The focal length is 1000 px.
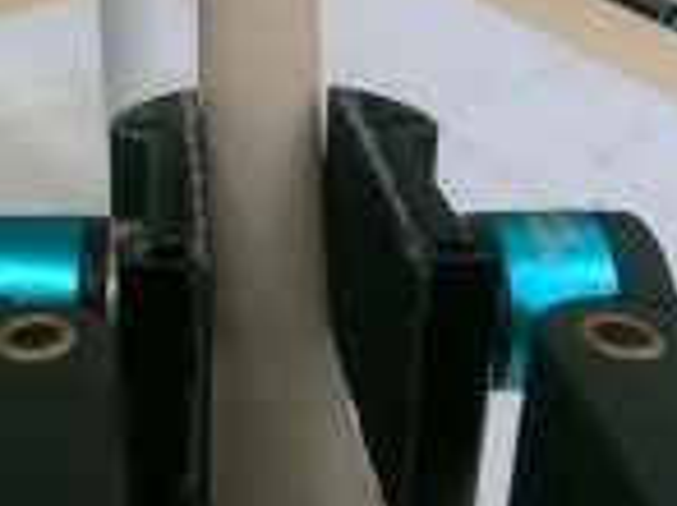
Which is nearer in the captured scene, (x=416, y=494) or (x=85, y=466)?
(x=85, y=466)

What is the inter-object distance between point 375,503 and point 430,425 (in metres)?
0.028

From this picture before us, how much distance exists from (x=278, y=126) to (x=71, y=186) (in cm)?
30.5

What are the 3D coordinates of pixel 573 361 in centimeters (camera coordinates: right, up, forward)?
(1.4, -0.7, 6.8)

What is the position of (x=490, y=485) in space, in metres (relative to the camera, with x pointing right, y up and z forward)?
(0.042, -0.067, 0.312)

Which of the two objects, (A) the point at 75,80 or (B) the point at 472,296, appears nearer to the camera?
(B) the point at 472,296

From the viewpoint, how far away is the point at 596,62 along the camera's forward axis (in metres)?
0.510

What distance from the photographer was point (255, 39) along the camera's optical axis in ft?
0.304

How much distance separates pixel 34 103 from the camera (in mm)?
429

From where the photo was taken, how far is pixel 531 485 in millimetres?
75

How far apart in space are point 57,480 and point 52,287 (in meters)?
0.030

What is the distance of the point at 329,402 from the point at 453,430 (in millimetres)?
23

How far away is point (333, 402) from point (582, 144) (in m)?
0.370

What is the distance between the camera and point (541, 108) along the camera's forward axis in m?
0.475

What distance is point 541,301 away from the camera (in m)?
0.082

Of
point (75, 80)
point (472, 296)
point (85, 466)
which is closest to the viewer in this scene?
point (85, 466)

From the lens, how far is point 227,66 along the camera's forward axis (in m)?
0.094

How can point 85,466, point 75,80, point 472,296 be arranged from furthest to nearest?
point 75,80
point 472,296
point 85,466

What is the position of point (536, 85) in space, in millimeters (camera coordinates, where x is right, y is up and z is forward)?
(91, 80, 489)

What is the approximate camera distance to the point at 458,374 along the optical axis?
0.080 m

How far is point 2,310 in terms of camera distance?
0.067 meters
